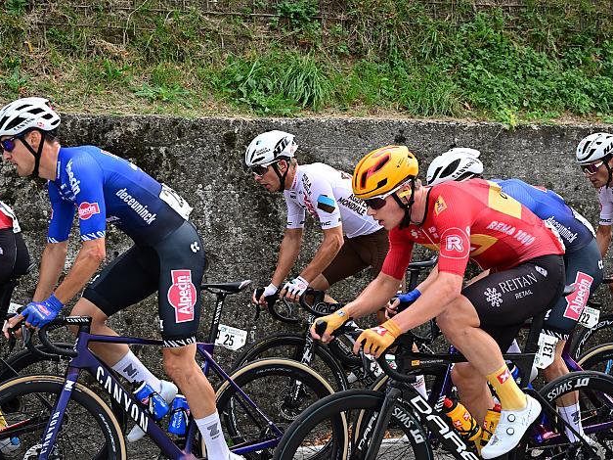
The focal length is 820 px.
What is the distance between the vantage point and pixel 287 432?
13.5ft

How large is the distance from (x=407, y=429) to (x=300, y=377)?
109cm

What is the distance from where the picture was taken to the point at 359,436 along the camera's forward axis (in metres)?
4.23

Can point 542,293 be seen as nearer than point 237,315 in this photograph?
Yes

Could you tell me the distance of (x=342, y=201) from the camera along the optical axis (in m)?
6.10

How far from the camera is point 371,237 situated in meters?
6.29

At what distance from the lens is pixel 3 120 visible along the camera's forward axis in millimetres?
4639

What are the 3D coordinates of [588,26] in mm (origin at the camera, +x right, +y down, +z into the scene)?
(3168, -2283, 9156)

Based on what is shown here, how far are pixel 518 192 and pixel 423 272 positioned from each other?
1.63m

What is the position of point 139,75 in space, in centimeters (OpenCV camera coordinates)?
(-147, -135, 719)

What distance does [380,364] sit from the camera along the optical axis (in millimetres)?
4184

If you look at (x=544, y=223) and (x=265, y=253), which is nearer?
(x=544, y=223)

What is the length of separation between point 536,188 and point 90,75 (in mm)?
3806

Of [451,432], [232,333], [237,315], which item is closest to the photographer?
[451,432]

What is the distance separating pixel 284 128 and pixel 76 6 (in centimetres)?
231

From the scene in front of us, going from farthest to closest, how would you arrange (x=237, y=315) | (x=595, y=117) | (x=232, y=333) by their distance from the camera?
(x=595, y=117) > (x=237, y=315) > (x=232, y=333)

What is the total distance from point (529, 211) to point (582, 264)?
120 centimetres

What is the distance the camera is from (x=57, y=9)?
24.1ft

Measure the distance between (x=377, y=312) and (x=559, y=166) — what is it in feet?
7.88

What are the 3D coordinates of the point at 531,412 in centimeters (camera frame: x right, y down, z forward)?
(123, 100, 447)

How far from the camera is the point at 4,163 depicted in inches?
241

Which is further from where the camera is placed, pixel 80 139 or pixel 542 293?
pixel 80 139

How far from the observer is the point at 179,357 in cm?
474
